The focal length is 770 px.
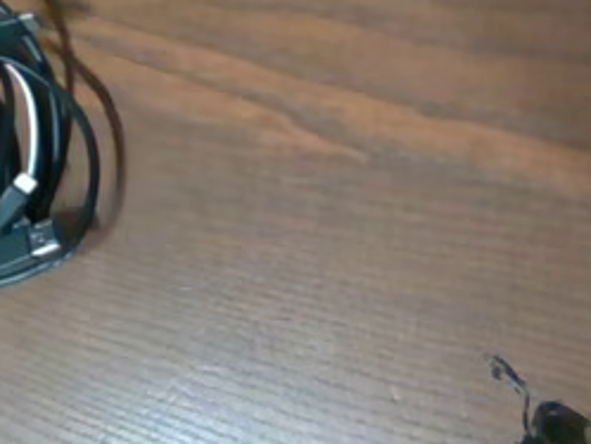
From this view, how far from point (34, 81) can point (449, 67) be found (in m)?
0.171

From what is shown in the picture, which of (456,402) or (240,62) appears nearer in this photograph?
(456,402)

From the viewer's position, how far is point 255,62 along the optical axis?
0.310 metres

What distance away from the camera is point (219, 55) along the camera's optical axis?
0.314 m

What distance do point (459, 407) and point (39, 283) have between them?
17.4 centimetres

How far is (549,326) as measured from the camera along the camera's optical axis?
278mm

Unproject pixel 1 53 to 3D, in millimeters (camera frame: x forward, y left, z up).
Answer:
(315, 127, 73)

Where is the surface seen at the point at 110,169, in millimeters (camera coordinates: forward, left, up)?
(319, 79, 22)

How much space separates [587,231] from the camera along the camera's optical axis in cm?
27.9

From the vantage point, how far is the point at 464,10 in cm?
29.5

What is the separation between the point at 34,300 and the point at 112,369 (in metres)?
0.047

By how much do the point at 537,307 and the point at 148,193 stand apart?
0.151 meters

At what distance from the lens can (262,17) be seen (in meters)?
0.312

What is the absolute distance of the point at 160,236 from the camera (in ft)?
1.019

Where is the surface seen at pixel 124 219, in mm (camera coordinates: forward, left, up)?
(315, 72, 1)

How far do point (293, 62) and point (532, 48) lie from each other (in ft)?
0.281

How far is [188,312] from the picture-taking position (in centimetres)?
30.5

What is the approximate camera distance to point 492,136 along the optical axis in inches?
11.35

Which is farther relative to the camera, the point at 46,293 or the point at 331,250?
the point at 46,293

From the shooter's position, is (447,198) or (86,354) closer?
(447,198)

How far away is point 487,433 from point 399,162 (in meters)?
0.099
